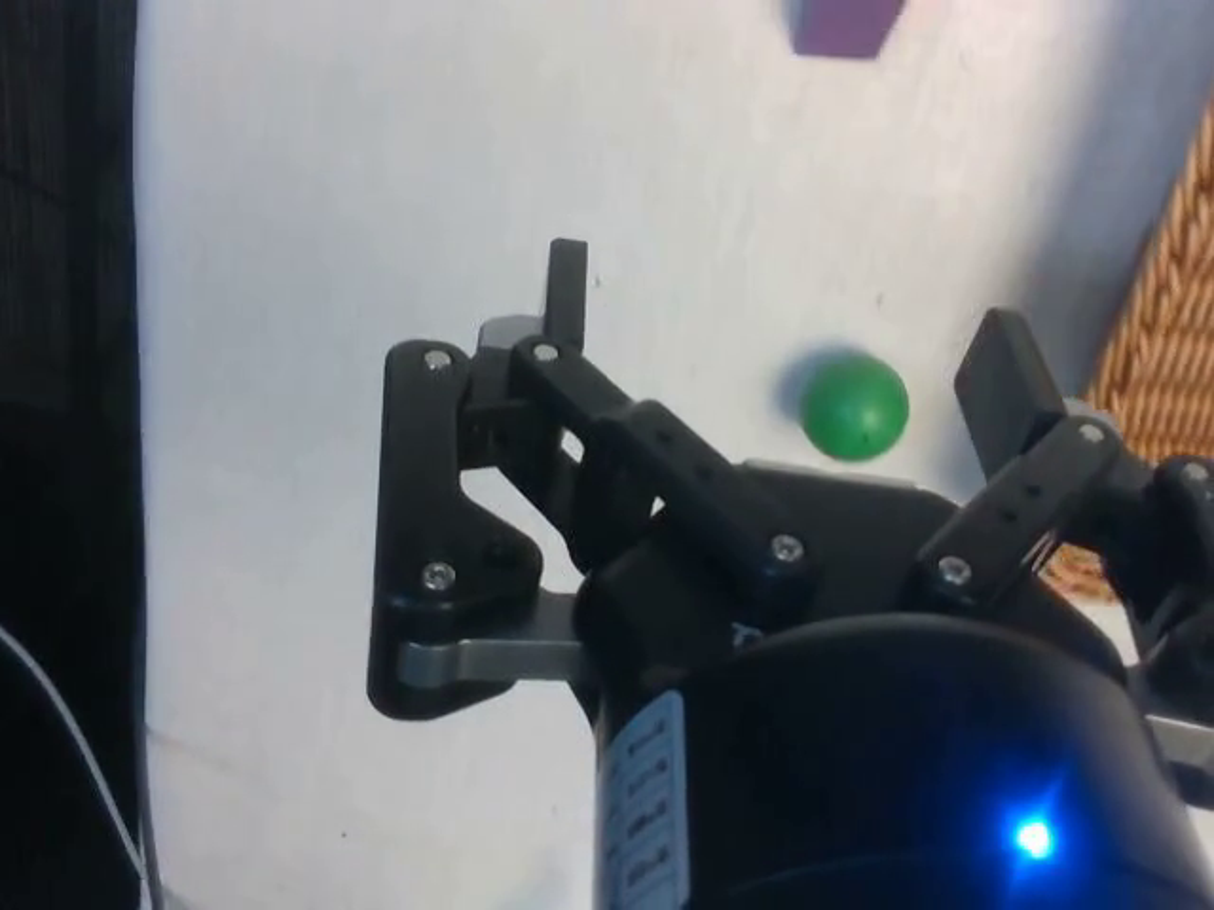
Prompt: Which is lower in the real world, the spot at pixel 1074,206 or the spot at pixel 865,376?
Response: spot at pixel 1074,206

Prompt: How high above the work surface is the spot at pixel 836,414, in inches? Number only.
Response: 1.4

